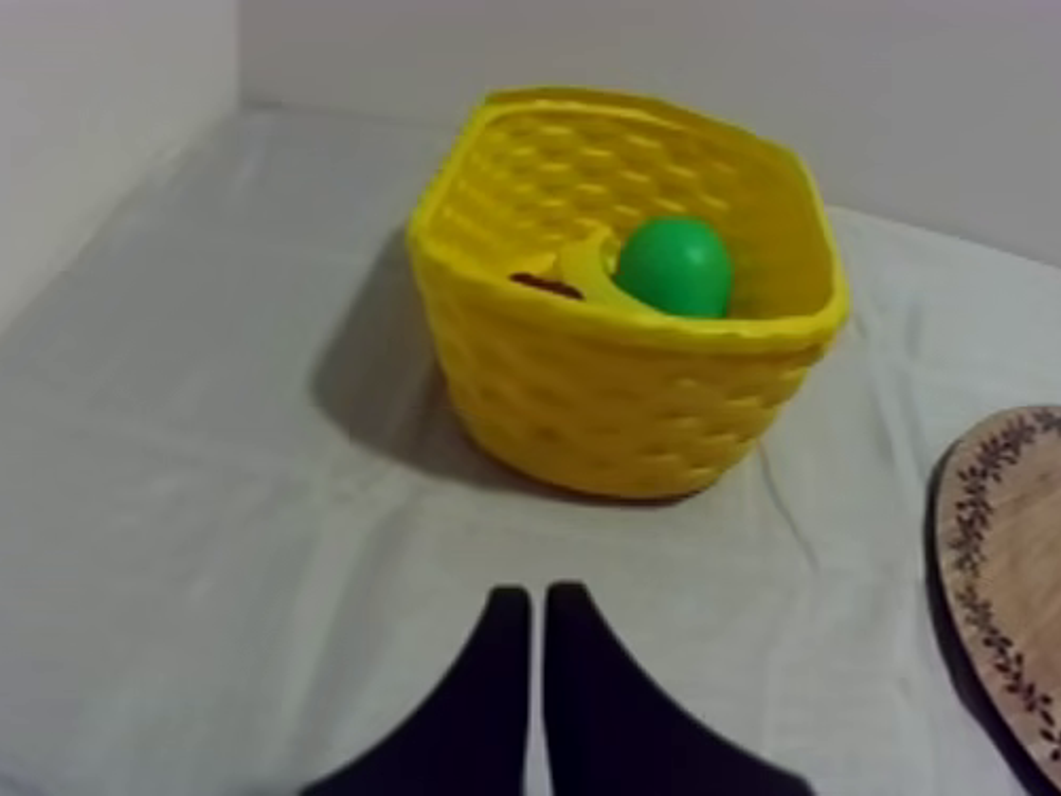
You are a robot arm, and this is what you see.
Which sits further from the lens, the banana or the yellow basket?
the banana

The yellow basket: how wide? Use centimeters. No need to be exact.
~18 cm

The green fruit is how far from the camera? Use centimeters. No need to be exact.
~44 cm

